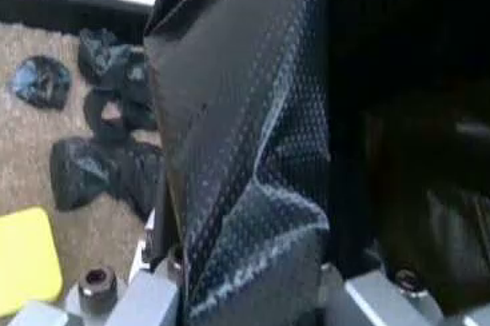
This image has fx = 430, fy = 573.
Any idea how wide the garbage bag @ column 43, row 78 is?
59 mm
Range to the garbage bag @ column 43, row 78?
494 mm
